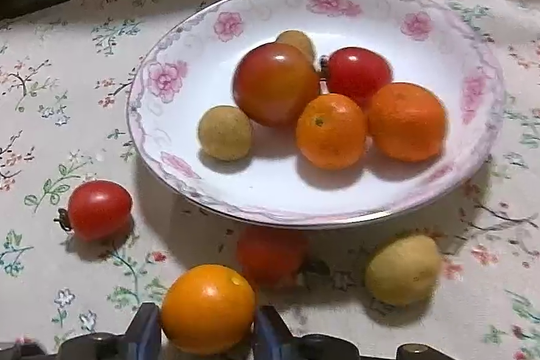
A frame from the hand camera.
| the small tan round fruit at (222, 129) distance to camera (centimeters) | 19.7 |
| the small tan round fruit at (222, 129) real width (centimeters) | 2.4 |
